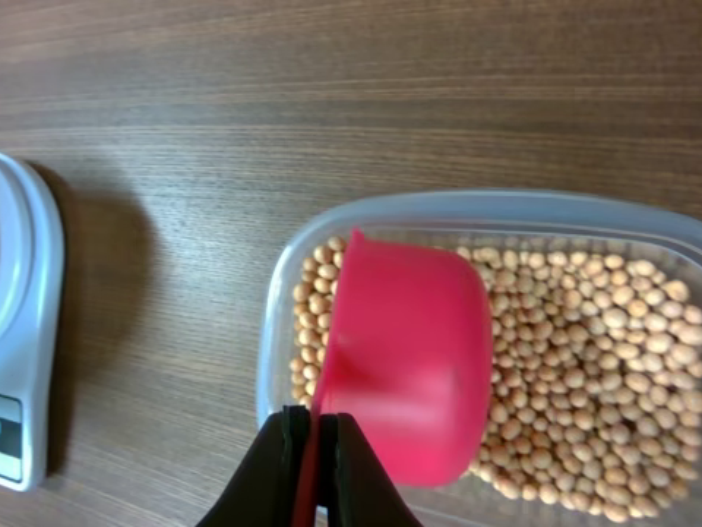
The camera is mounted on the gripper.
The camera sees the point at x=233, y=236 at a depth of 27.1 centimetres.
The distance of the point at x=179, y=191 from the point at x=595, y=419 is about 24.4 centimetres.
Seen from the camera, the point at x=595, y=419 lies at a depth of 18.1 centimetres.
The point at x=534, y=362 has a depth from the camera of 18.9 centimetres.
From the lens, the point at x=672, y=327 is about 16.9 centimetres away.
